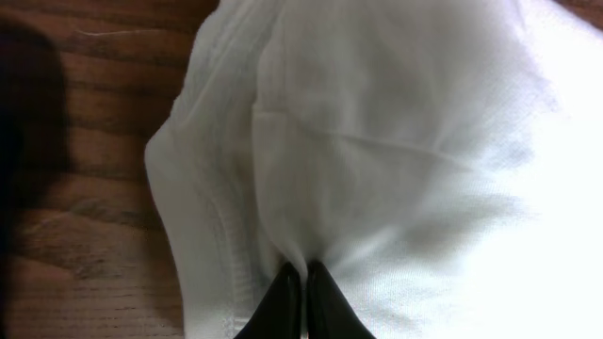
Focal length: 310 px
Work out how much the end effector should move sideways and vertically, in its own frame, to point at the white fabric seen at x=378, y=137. Right by 2.2 cm, up by 4.1 cm.
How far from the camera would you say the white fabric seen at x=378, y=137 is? Approximately 8.9 cm.
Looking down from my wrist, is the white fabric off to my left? No.
